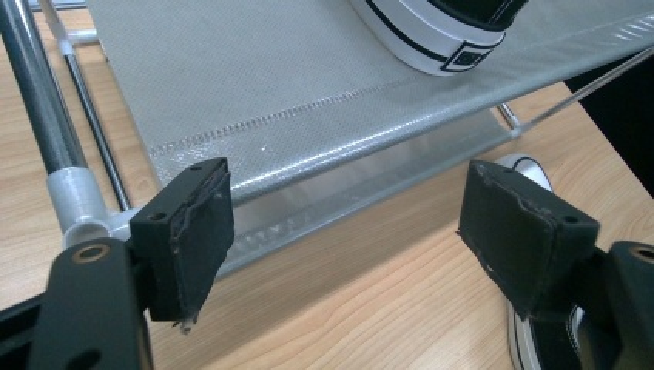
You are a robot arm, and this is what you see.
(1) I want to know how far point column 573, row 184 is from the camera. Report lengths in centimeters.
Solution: 47 cm, roughly.
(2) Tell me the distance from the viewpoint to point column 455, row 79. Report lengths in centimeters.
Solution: I'd estimate 17 cm.
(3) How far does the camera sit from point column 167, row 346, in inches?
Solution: Roughly 10 in from the viewpoint.
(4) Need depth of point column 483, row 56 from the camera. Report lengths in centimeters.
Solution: 16 cm.
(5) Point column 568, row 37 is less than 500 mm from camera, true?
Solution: Yes
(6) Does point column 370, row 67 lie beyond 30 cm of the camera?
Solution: No
